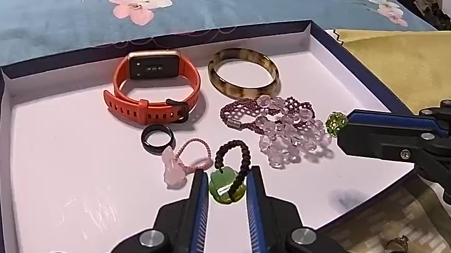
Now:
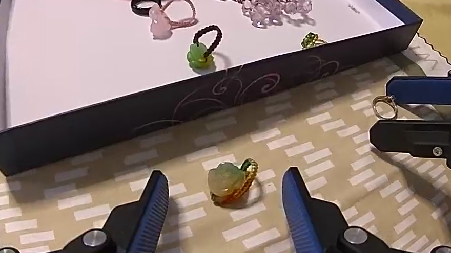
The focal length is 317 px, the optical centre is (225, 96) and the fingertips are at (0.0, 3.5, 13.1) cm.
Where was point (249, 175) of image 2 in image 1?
out of view
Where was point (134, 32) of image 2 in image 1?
[146, 174]
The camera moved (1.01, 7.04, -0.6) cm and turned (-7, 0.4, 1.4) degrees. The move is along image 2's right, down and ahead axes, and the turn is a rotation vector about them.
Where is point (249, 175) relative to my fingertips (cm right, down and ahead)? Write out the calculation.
Match in image 1: out of view, so can't triangulate
Estimated depth: about 13.1 cm
Right of the camera = (x - centre x) * depth / focal length = (249 - 225) * 13.1 / 317 = 1.0 cm
Down from the camera = (y - centre y) * depth / focal length = (175 - 96) * 13.1 / 317 = 3.3 cm
From the fingertips = (right, down, depth) - fingertips = (1.0, 3.3, 13.1) - (0.0, 3.5, 13.1) = (1.0, -0.2, 0.0) cm
Between the fingers? yes
